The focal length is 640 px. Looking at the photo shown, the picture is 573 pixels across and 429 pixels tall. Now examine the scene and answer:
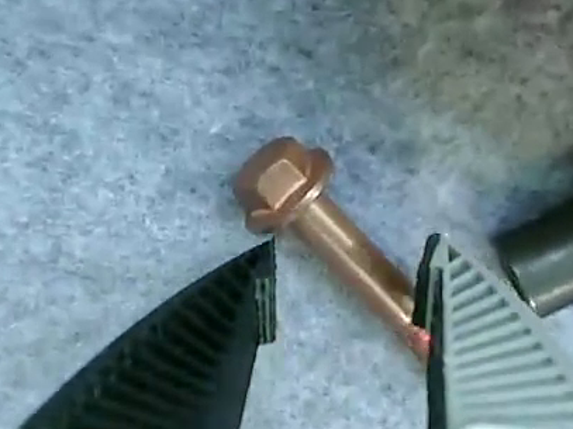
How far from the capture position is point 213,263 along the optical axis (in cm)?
13.2

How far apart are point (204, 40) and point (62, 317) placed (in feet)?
0.21

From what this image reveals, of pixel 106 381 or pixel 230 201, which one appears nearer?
pixel 106 381

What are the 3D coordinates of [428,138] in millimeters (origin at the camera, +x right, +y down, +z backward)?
(27, -15, -121)

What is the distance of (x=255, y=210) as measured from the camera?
4.71 inches

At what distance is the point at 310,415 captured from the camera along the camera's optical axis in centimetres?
14.9

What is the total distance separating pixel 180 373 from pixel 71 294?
4.8 cm

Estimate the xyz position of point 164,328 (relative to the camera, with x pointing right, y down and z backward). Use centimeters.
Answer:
(-1.9, 1.8, -10.3)

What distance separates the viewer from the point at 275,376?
144 mm

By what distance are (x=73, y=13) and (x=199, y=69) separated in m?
0.02

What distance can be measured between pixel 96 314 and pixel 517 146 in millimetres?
92

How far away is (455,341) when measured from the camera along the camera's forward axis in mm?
97

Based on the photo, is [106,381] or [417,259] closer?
[106,381]

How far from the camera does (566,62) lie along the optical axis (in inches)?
4.54

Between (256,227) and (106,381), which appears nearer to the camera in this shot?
(106,381)

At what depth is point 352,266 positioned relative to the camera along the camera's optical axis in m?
0.13

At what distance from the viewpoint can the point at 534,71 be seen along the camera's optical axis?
0.381 feet
